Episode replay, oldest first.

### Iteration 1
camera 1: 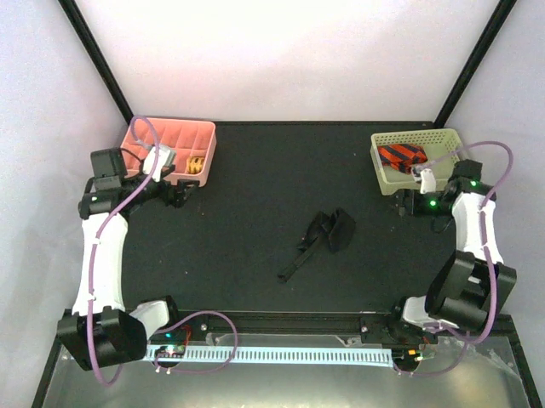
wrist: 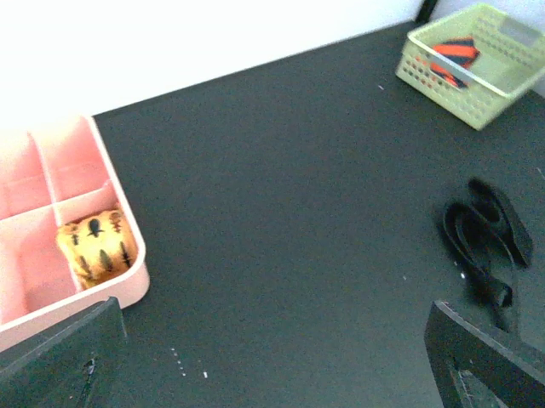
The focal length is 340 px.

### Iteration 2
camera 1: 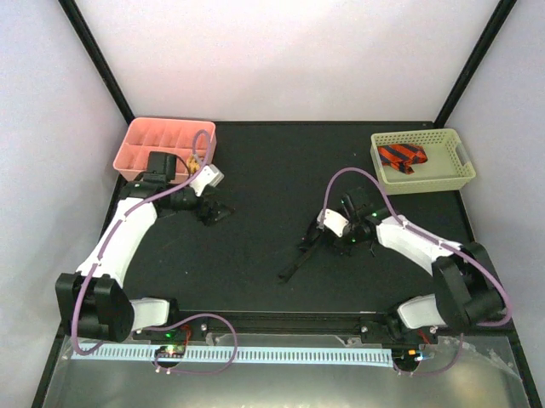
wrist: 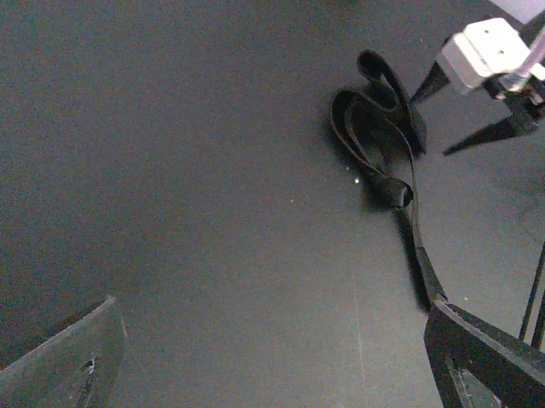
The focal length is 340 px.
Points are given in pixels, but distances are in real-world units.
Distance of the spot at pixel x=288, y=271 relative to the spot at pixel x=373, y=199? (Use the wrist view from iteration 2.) 12.6 centimeters
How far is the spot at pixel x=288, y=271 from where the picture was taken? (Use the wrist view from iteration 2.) 30.3 centimeters
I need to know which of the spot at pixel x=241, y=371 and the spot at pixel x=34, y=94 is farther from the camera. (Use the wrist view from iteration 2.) The spot at pixel x=34, y=94
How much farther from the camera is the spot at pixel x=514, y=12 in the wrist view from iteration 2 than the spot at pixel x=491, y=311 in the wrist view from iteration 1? 18.8 centimeters
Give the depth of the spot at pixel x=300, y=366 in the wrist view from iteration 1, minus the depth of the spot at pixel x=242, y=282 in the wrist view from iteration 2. 5.2 centimeters
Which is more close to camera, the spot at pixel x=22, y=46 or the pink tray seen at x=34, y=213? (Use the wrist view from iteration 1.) The pink tray seen at x=34, y=213
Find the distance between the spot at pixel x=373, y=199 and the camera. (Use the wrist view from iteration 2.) 35.6 centimeters
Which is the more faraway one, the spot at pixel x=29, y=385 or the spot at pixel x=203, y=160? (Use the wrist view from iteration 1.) The spot at pixel x=203, y=160
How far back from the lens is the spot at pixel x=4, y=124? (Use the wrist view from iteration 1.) 36.8 centimeters
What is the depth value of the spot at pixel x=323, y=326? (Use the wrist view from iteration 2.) 29.1 centimeters
